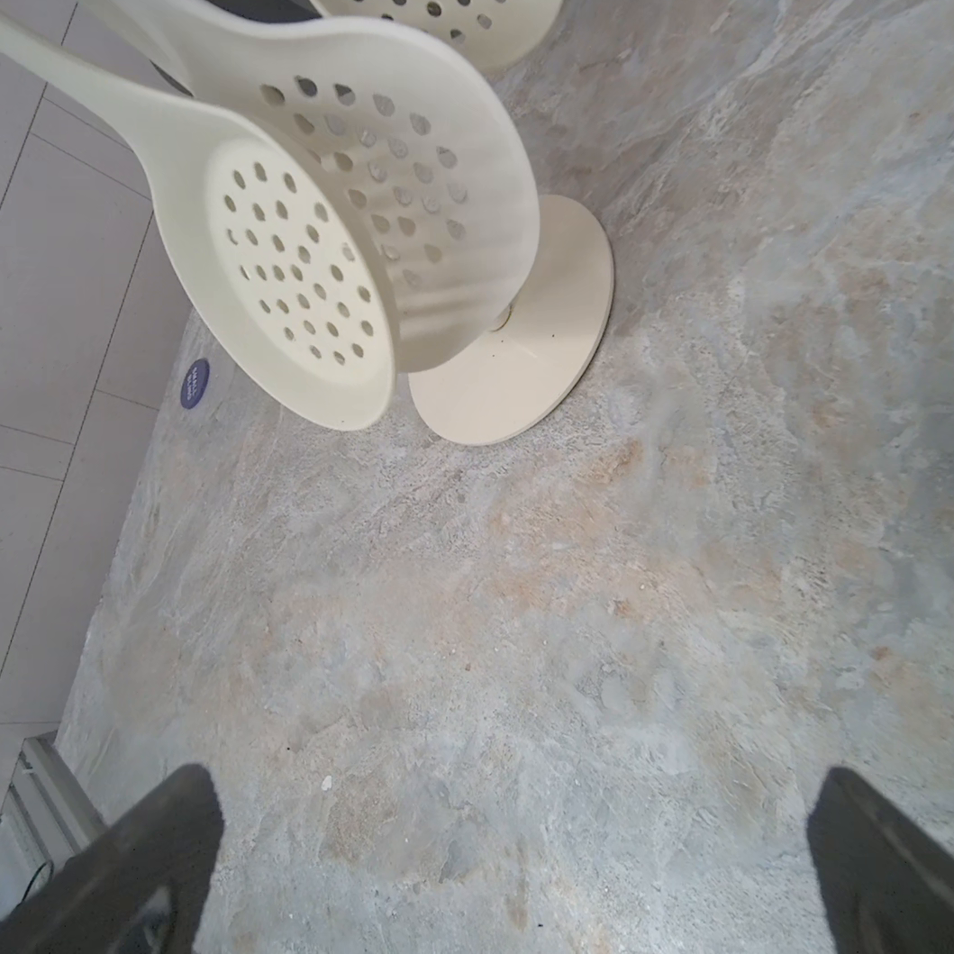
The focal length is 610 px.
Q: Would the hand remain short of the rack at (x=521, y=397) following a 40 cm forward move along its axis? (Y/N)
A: N
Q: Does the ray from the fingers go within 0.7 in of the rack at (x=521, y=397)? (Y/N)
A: N
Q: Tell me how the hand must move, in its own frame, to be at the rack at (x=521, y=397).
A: 0.3 cm right, then 3.7 cm down, then 24.0 cm forward
